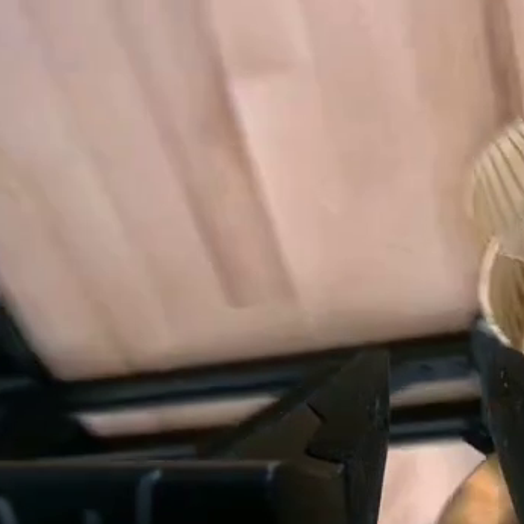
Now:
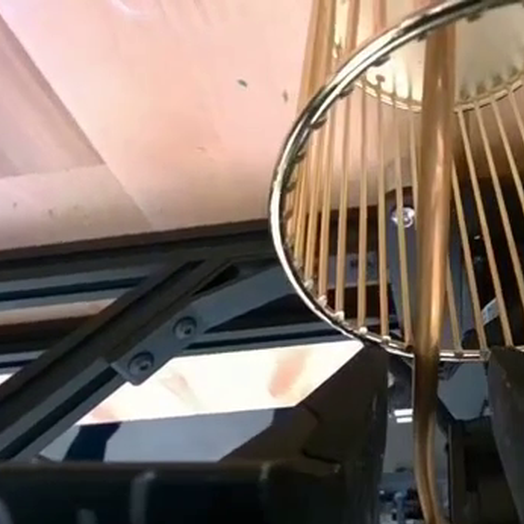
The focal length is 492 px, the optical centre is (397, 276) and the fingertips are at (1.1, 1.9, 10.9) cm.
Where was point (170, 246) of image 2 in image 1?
[317, 357]
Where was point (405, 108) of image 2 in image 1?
[517, 259]
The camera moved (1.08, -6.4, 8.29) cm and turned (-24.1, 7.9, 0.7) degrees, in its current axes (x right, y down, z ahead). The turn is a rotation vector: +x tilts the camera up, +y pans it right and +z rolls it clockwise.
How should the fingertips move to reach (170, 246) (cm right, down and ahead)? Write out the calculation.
In image 1: (317, 357)
Lens distortion: small
Without the rotation = (317, 357) rotated by (24.1, -7.9, -0.7) degrees = (242, 147)
Shift in y = 147 - 246 = -99 px
Pixels from centre = 147 - 276 = -129 px
Depth = (focal length * move down - pixels from centre * move ahead) / shift = (492 * (-6.4) - (-129) * 8.29) / (-99) = (-3148.8 - (-1069.41)) / (-99) = -2079.39 / (-99) = 21.0 cm
Right of the camera = (x - centre x) * depth / focal length = (170 - 397) * 21.0 / 492 = -9.7 cm
Down from the camera = (y - centre y) * depth / focal length = (246 - 276) * 21.0 / 492 = -1.3 cm
Offset = (right, down, depth) - fingertips = (-9.7, -1.3, 21.0) - (1.1, 1.9, 10.9) = (-10.8, -3.2, 10.1) cm
Between the fingers? no
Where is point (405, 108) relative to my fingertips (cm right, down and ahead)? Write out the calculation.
In image 1: (517, 259)
Lens distortion: small
Without the rotation = (517, 259) rotated by (24.1, -7.9, -0.7) degrees = (454, 37)
Shift in y = 37 - 108 = -71 px
Pixels from centre = 37 - 276 = -239 px
Depth = (focal length * move down - pixels from centre * move ahead) / shift = (492 * (-6.4) - (-239) * 8.29) / (-71) = (-3148.8 - (-1981.31)) / (-71) = -1167.49 / (-71) = 16.4 cm
Right of the camera = (x - centre x) * depth / focal length = (405 - 397) * 16.4 / 492 = 0.3 cm
Down from the camera = (y - centre y) * depth / focal length = (108 - 276) * 16.4 / 492 = -5.6 cm
Offset = (right, down, depth) - fingertips = (0.3, -5.6, 16.4) - (1.1, 1.9, 10.9) = (-0.8, -7.5, 5.5) cm
Between the fingers? no
